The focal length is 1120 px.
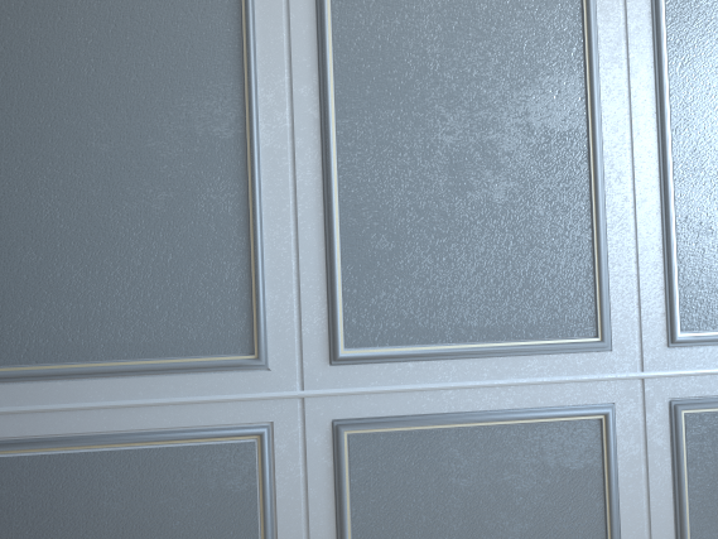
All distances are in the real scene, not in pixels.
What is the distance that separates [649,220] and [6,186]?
188 centimetres

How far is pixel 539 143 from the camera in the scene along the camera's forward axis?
3.35 meters

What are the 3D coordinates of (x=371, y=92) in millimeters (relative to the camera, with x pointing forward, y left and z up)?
(3242, -36, 513)

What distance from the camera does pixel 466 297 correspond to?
10.8 ft

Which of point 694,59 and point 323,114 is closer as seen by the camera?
point 323,114

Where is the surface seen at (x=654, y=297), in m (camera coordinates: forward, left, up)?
(3.43, -0.88, -0.08)

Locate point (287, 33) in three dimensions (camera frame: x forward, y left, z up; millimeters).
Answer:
(3193, 207, 680)

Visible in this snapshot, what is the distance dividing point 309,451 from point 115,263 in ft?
2.52

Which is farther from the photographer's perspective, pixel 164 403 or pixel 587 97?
pixel 587 97

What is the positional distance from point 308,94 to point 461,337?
32.9 inches

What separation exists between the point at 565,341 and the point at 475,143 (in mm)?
643

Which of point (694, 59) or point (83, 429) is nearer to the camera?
point (83, 429)

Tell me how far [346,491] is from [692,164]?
1.43 meters

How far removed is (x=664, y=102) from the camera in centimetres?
342

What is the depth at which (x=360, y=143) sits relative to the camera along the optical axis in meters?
3.24

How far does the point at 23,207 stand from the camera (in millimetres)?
3037

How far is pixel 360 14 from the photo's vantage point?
323 cm

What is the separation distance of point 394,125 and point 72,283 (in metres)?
1.03

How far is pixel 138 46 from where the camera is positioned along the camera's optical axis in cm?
310

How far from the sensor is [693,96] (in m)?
3.45

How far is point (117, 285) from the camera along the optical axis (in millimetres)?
3093
